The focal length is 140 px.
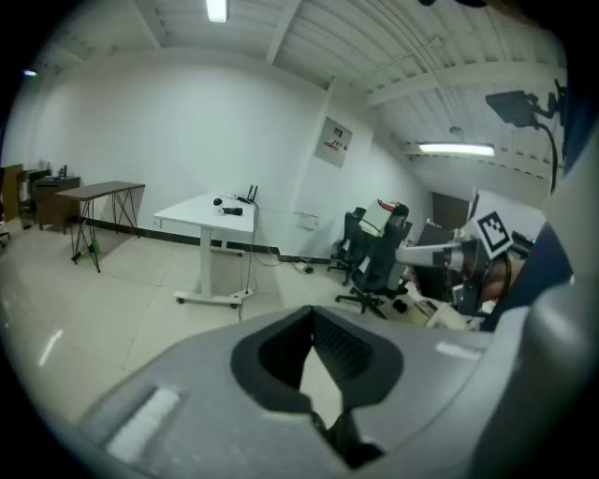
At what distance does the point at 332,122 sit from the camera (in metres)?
1.506

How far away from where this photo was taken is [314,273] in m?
1.976

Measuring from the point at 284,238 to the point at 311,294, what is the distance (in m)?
0.850

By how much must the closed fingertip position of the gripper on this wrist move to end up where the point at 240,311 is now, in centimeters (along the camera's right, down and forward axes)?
(-55.0, 56.1, 92.2)

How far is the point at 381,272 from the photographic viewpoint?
1125 millimetres

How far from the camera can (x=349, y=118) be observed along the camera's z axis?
5.087 ft

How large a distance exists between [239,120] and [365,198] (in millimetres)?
2279

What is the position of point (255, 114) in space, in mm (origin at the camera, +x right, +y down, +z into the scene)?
(-596, -1490, 1330)

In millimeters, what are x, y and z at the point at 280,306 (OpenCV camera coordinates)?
(-233, 648, 1231)

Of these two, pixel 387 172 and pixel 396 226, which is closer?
pixel 396 226

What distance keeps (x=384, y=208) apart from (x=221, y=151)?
1.847 meters

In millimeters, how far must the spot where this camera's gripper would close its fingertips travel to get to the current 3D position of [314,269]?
2008

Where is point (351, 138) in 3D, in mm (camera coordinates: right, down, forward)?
(647, -1386, 1689)

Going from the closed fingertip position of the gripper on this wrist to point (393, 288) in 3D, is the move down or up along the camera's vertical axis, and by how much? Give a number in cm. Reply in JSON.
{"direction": "down", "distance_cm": 40.1}

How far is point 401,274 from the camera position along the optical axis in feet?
3.543

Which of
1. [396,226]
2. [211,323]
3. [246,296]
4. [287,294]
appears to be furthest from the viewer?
[287,294]

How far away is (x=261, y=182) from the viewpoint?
1.710m

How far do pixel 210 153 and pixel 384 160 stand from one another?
2818 mm

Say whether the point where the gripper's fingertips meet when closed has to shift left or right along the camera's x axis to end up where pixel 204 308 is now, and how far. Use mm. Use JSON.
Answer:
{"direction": "left", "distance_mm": 809}

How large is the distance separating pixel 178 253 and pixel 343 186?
7.767 ft

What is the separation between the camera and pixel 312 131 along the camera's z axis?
1.650m

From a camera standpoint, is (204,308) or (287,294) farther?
(287,294)

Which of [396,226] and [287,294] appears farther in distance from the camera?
[287,294]

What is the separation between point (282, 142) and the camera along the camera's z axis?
1591mm

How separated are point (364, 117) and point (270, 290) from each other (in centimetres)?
264.2

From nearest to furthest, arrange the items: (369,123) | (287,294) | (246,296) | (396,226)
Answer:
(396,226)
(246,296)
(287,294)
(369,123)

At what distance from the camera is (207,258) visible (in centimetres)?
84.1
